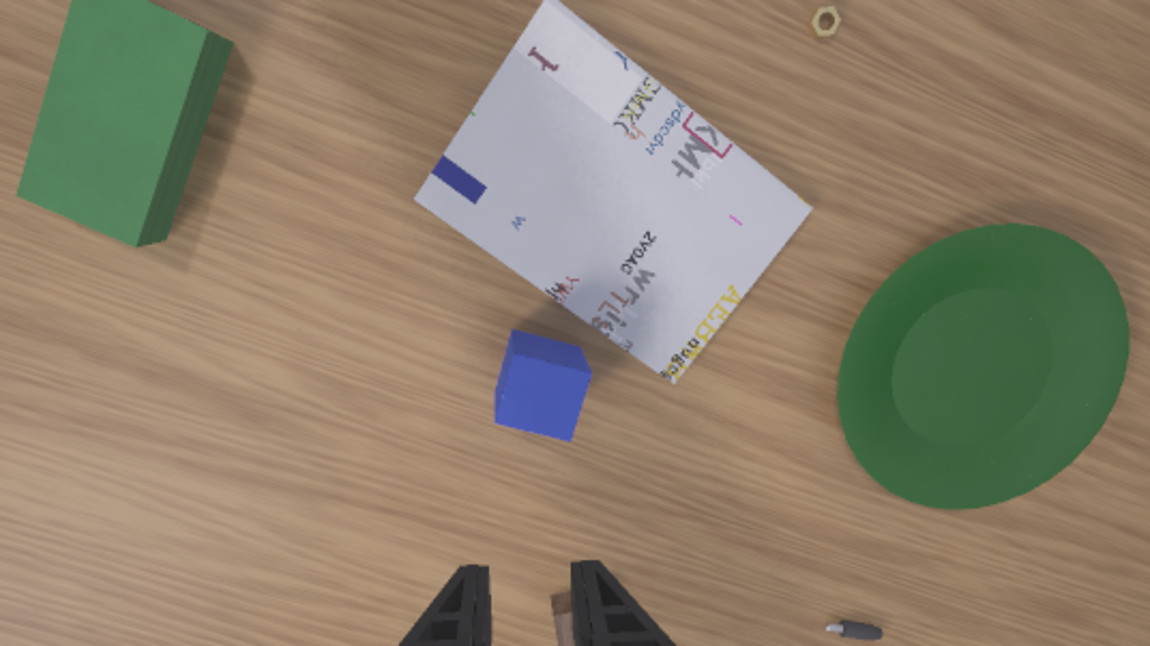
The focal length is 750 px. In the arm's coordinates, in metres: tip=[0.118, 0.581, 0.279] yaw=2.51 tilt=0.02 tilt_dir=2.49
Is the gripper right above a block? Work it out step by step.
Block: at (541, 385)
Going straight down, the gripper lands at: (509, 322)
Error right in the picture ≈ 0.015 m
Error up in the picture ≈ -0.020 m
Picture right, in the arm's axes = (cos(yaw), sin(yaw)) = (cos(2.51), sin(2.51)) = (-0.807, 0.590)
Picture up, in the arm's axes = (-sin(yaw), cos(yaw)) = (-0.590, -0.807)
Move = error right · picture right + error up · picture up = 0.015 · (-0.807, 0.590) + (-0.020) · (-0.590, -0.807) = (0.000, 0.025) m
Goal = tip + move = (0.118, 0.581) + (0.000, 0.025) = (0.118, 0.606) m
Length of the move = √(0.000² + 0.025²) = 0.025 m
Lined up (within 0.02 m)? 0.025 ≥ 0.02, so no
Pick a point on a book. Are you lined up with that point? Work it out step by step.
Book: at (610, 194)
Going straight down, the gripper lands at: (509, 322)
Error right in the picture ≈ 0.055 m
Error up in the picture ≈ 0.067 m
Picture right, in the arm's axes = (cos(yaw), sin(yaw)) = (cos(2.51), sin(2.51)) = (-0.807, 0.590)
Picture up, in the arm's axes = (-sin(yaw), cos(yaw)) = (-0.590, -0.807)
Move = error right · picture right + error up · picture up = 0.055 · (-0.807, 0.590) + 0.067 · (-0.590, -0.807) = (-0.084, -0.022) m
Goal = tip + move = (0.118, 0.581) + (-0.084, -0.022) = (0.034, 0.559) m
Length of the move = √((-0.084)² + (-0.022)²) = 0.087 m
Lined up (within 0.02 m)? 0.087 ≥ 0.02, so no
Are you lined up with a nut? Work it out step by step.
Nut: at (831, 22)
Going straight down, the gripper lands at: (509, 322)
Error right in the picture ≈ 0.168 m
Error up in the picture ≈ 0.149 m
Picture right, in the arm's axes = (cos(yaw), sin(yaw)) = (cos(2.51), sin(2.51)) = (-0.807, 0.590)
Picture up, in the arm's axes = (-sin(yaw), cos(yaw)) = (-0.590, -0.807)
Move = error right · picture right + error up · picture up = 0.168 · (-0.807, 0.590) + 0.149 · (-0.590, -0.807) = (-0.223, -0.021) m
Goal = tip + move = (0.118, 0.581) + (-0.223, -0.021) = (-0.105, 0.560) m
Length of the move = √((-0.223)² + (-0.021)²) = 0.224 m
Lined up (within 0.02 m)? 0.224 ≥ 0.02, so no
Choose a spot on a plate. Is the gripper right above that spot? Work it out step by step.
Plate: at (983, 365)
Going straight down, the gripper lands at: (509, 322)
Error right in the picture ≈ 0.273 m
Error up in the picture ≈ -0.034 m
Picture right, in the arm's axes = (cos(yaw), sin(yaw)) = (cos(2.51), sin(2.51)) = (-0.807, 0.590)
Picture up, in the arm's axes = (-sin(yaw), cos(yaw)) = (-0.590, -0.807)
Move = error right · picture right + error up · picture up = 0.273 · (-0.807, 0.590) + (-0.034) · (-0.590, -0.807) = (-0.200, 0.189) m
Goal = tip + move = (0.118, 0.581) + (-0.200, 0.189) = (-0.082, 0.770) m
Length of the move = √((-0.200)² + 0.189²) = 0.275 m
Lined up (within 0.02 m)? 0.275 ≥ 0.02, so no
